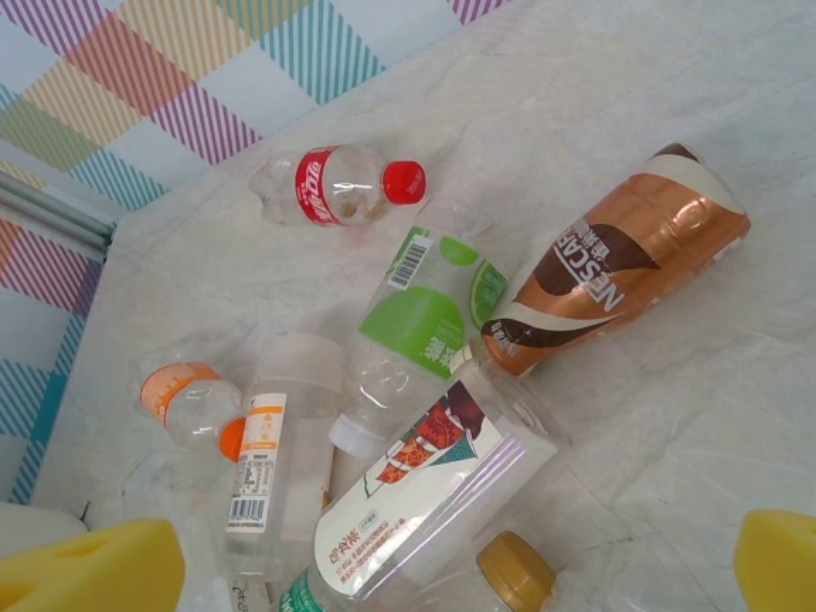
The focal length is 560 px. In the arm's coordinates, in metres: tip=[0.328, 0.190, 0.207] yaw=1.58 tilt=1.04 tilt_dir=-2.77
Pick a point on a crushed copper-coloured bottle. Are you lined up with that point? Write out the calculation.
Crushed copper-coloured bottle: pixel (672, 218)
Where the gripper would land if lowered vertically: (686, 590)
Error right in the picture ≈ 0.034 m (as if seen from straight overhead; perspective puts the point's pixel left of the landing spot)
Error up in the picture ≈ 0.145 m
Picture right, in the arm's axes = (cos(yaw), sin(yaw)) = (cos(1.58), sin(1.58)) = (-0.009, 1.000)
Picture up, in the arm's axes = (-sin(yaw), cos(yaw)) = (-1.000, -0.009)
Move = error right × picture right + error up × picture up = 0.034 × (-0.009, 1.000) + 0.145 × (-1.000, -0.009) = (-0.145, 0.033) m
Goal = tip + move = (0.328, 0.190) + (-0.145, 0.033) = (0.183, 0.223) m
Length of the move = √((-0.145)² + 0.033²) = 0.149 m
Lined up (within 0.02 m)? 0.149 ≥ 0.02, so no
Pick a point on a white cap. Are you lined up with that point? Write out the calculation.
White cap: pixel (293, 356)
Where the gripper would land if lowered vertically: (686, 590)
Error right in the picture ≈ -0.205 m
Error up in the picture ≈ 0.142 m
Picture right, in the arm's axes = (cos(yaw), sin(yaw)) = (cos(1.58), sin(1.58)) = (-0.009, 1.000)
Picture up, in the arm's axes = (-sin(yaw), cos(yaw)) = (-1.000, -0.009)
Move = error right × picture right + error up × picture up = -0.205 × (-0.009, 1.000) + 0.142 × (-1.000, -0.009) = (-0.140, -0.206) m
Goal = tip + move = (0.328, 0.190) + (-0.140, -0.206) = (0.188, -0.016) m
Length of the move = √((-0.140)² + (-0.206)²) = 0.249 m
Lined up (within 0.02 m)? 0.249 ≥ 0.02, so no
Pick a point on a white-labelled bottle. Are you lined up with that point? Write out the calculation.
White-labelled bottle: pixel (281, 483)
Where the gripper would land if lowered vertically: (686, 590)
Error right in the picture ≈ -0.205 m
Error up in the picture ≈ 0.062 m
Picture right, in the arm's axes = (cos(yaw), sin(yaw)) = (cos(1.58), sin(1.58)) = (-0.009, 1.000)
Picture up, in the arm's axes = (-sin(yaw), cos(yaw)) = (-1.000, -0.009)
Move = error right × picture right + error up × picture up = -0.205 × (-0.009, 1.000) + 0.062 × (-1.000, -0.009) = (-0.060, -0.206) m
Goal = tip + move = (0.328, 0.190) + (-0.060, -0.206) = (0.268, -0.016) m
Length of the move = √((-0.060)² + (-0.206)²) = 0.215 m
Lined up (within 0.02 m)? 0.215 ≥ 0.02, so no
